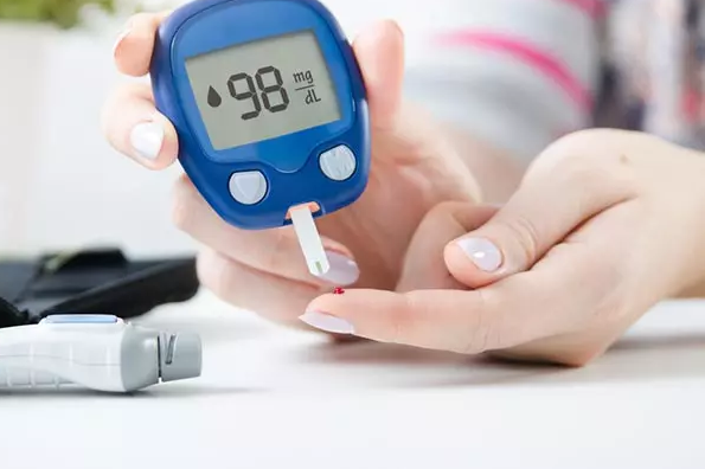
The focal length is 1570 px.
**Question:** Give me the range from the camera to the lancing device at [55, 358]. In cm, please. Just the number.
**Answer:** 50.1

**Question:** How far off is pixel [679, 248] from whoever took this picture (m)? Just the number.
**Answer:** 0.564

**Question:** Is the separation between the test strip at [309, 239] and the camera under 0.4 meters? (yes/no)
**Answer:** No

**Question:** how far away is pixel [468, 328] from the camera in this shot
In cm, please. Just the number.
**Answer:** 52.1

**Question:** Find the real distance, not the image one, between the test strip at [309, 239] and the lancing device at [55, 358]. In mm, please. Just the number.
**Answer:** 96

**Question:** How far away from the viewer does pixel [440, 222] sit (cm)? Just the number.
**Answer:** 57.3

